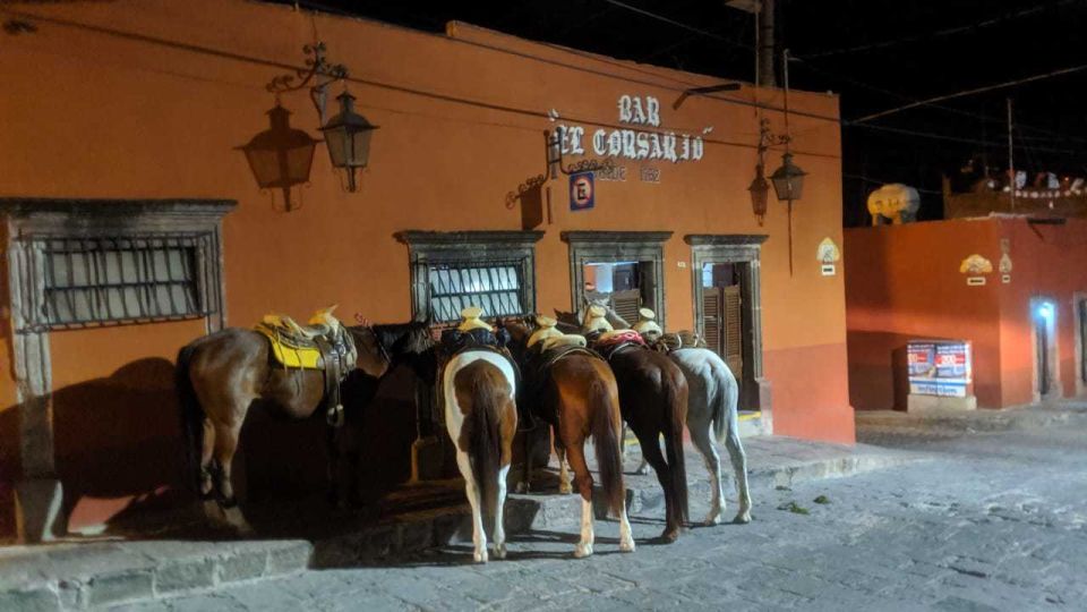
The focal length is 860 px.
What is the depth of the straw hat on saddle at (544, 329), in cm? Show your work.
Endpoints: (526, 346), (561, 332)
True span ≈ 35.7 cm
Span in pixels = √((561 − 526)² + (346 − 332)²) = 38 px
Depth = focal length × true span / span in pixels = 860 × 35.7 / 38 = 807.9 cm
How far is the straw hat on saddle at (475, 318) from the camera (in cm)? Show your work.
Endpoints: (457, 328), (493, 328)
True span ≈ 32.4 cm
Span in pixels = 493 − 457 = 36 px
Depth = focal length × true span / span in pixels = 860 × 32.4 / 36 = 774.0 cm
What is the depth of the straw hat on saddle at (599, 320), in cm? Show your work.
Endpoints: (582, 328), (613, 328)
True span ≈ 32.6 cm
Span in pixels = 613 − 582 = 31 px
Depth = focal length × true span / span in pixels = 860 × 32.6 / 31 = 904.4 cm
